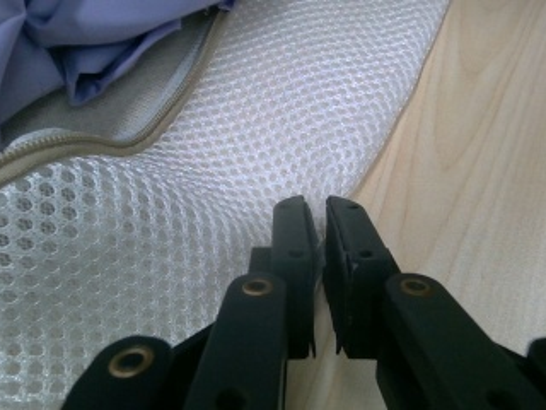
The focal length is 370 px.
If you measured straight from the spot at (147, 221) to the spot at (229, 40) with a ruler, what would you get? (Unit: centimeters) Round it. 8 cm
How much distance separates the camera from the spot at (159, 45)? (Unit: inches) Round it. 5 in
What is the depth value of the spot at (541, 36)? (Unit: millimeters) 147 mm
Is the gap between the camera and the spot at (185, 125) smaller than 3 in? No
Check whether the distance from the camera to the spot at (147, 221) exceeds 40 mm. Yes
